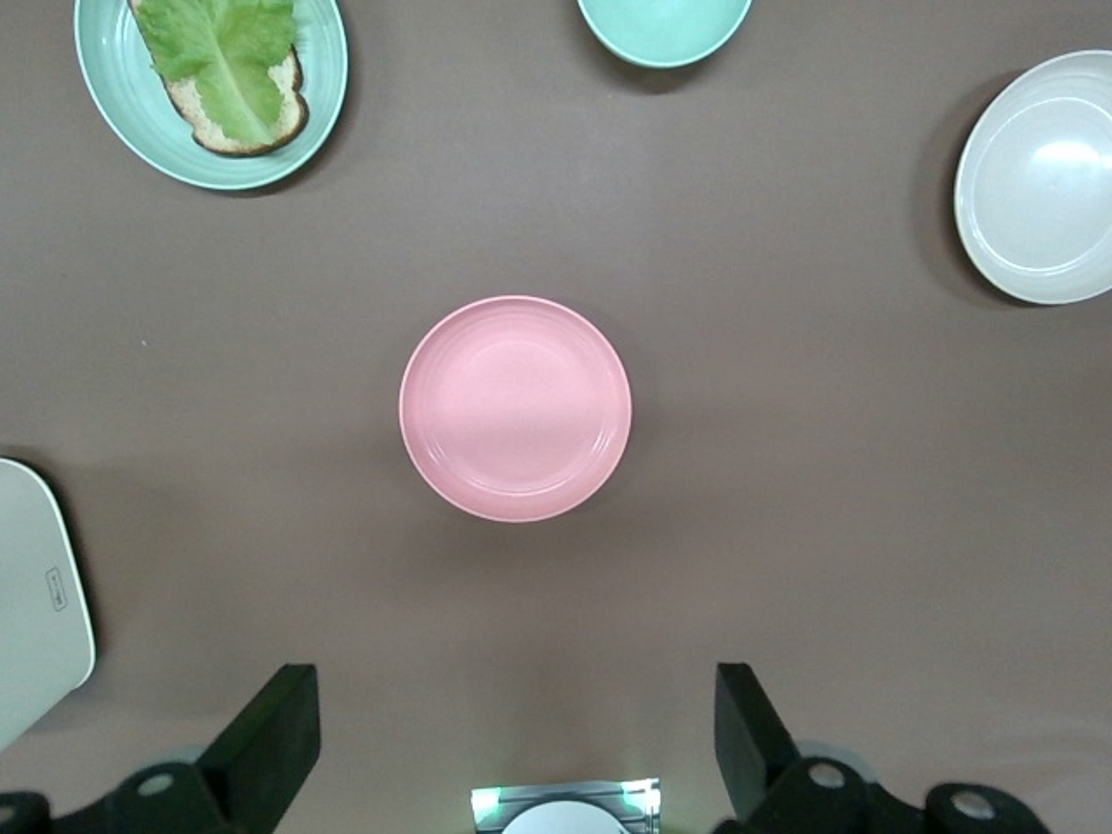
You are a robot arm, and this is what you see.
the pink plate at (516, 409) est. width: 199 mm
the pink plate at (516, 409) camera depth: 596 mm
